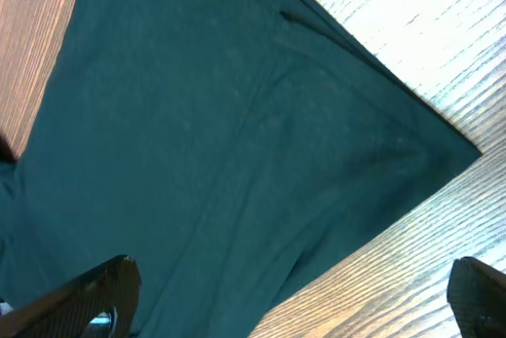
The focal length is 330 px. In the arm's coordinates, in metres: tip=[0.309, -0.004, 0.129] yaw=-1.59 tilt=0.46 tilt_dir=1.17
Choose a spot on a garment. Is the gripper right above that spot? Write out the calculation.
Garment: pixel (236, 148)
Where the gripper would land: (384, 156)
Gap right in the picture ≈ -0.116 m
Gap up in the picture ≈ -0.009 m (measured parallel to the ground, though from here the point appears above the landing spot)
Picture right, in the arm's axes = (cos(yaw), sin(yaw)) = (cos(-1.59), sin(-1.59)) = (-0.019, -1.000)
Picture up, in the arm's axes = (-sin(yaw), cos(yaw)) = (1.000, -0.019)
Move = gap right × picture right + gap up × picture up = -0.116 × (-0.019, -1.000) + (-0.009) × (1.000, -0.019) = (-0.007, 0.116) m
New position = tip + move = (0.309, -0.004) + (-0.007, 0.116) = (0.302, 0.112) m
Length of the move = √((-0.007)² + 0.116²) = 0.116 m
Lined up (within 0.02 m)? 0.116 ≥ 0.02, so no
